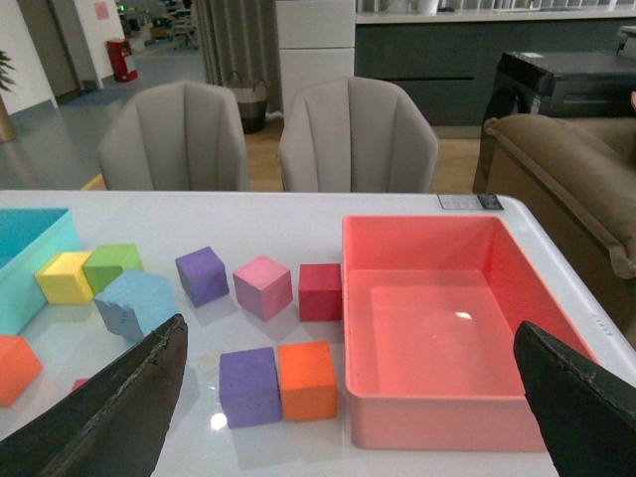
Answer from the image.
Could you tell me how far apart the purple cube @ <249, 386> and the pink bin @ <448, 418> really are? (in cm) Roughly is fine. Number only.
20
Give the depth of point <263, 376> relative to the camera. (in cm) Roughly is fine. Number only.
42
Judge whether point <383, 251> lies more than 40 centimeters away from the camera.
Yes.
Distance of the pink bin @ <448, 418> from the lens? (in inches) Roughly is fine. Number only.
15
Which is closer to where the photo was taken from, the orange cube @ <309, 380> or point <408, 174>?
orange cube @ <309, 380>
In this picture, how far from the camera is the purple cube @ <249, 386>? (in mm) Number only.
414
